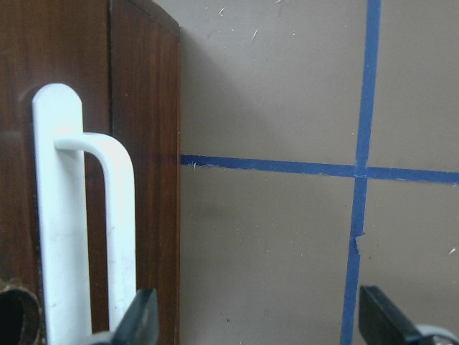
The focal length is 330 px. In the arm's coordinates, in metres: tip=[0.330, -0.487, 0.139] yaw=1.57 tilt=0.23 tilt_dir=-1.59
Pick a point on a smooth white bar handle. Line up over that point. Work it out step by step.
Smooth white bar handle: pixel (61, 140)
Spot straight below the gripper: (280, 223)
Gap right in the picture ≈ -0.081 m
Gap up in the picture ≈ 0.076 m
Picture right, in the arm's axes = (cos(yaw), sin(yaw)) = (cos(1.57), sin(1.57)) = (0.001, 1.000)
Picture up, in the arm's axes = (-sin(yaw), cos(yaw)) = (-1.000, 0.001)
Move = gap right × picture right + gap up × picture up = -0.081 × (0.001, 1.000) + 0.076 × (-1.000, 0.001) = (-0.076, -0.081) m
New position = tip + move = (0.330, -0.487) + (-0.076, -0.081) = (0.254, -0.568) m
Length of the move = √((-0.076)² + (-0.081)²) = 0.111 m
Lined up already (within 0.02 m)? 0.111 ≥ 0.02, so no
